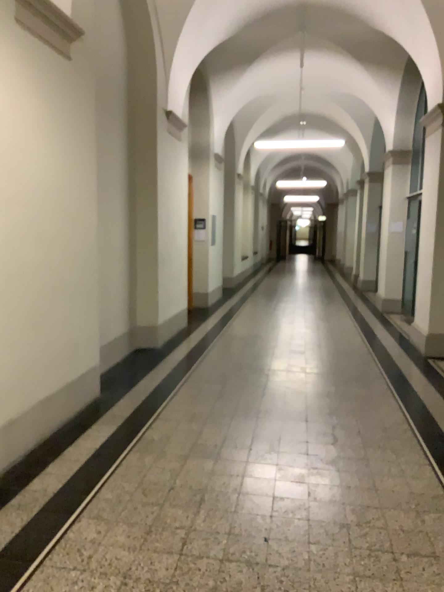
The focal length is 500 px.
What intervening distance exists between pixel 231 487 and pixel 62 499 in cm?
97

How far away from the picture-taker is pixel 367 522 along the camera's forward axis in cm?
265

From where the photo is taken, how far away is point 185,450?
3426 mm

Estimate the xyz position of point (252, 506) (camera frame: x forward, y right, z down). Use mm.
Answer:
(2771, 172, 1206)

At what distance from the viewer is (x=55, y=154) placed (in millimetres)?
3607

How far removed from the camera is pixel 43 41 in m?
3.42

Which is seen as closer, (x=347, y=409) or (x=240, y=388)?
(x=347, y=409)

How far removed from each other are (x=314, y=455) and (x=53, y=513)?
1.69m

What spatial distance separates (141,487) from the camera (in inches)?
116

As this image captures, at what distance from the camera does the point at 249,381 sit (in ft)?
16.3

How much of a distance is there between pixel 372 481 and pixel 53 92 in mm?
3387

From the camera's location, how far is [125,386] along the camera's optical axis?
4.60 m

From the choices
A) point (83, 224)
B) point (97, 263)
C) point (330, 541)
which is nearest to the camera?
point (330, 541)

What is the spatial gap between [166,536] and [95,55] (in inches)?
151

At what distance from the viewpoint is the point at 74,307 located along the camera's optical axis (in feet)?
13.3

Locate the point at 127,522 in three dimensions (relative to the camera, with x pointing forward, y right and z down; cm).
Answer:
(261, -49, 122)

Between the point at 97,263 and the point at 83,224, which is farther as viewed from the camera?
the point at 97,263

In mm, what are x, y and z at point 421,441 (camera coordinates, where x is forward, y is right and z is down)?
(3711, 1487, 1133)

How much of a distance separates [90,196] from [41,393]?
67.6 inches

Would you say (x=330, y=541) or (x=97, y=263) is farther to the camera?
(x=97, y=263)

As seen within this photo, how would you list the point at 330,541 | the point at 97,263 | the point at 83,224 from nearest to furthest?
the point at 330,541, the point at 83,224, the point at 97,263

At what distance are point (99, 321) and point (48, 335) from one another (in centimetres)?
104

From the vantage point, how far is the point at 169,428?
150 inches
